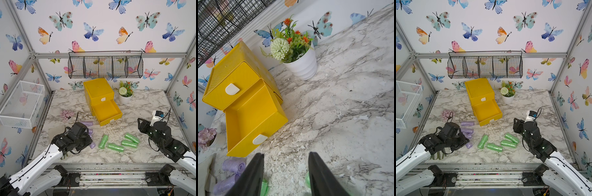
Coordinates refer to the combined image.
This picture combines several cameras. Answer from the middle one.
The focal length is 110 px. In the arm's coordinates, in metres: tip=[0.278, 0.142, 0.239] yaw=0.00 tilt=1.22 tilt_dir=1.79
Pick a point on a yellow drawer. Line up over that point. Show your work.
Yellow drawer: at (251, 115)
Where the gripper would land: (338, 182)
Gap right in the picture: about -0.231 m
Gap up in the picture: about 0.190 m
Picture right, in the arm's axes = (cos(yaw), sin(yaw)) = (cos(0.00), sin(0.00)) = (1.000, 0.000)
Picture up, in the arm's axes = (-sin(yaw), cos(yaw)) = (0.000, 1.000)
Move = gap right * picture right + gap up * picture up = -0.231 * (1.000, 0.000) + 0.190 * (0.000, 1.000) = (-0.231, 0.190) m
New position = tip + move = (0.278, 0.142) + (-0.231, 0.190) = (0.047, 0.332) m
Length of the move = sqrt((-0.231)^2 + 0.190^2) = 0.299 m
Lined up to begin with (within 0.02 m)? 0.299 >= 0.02, so no
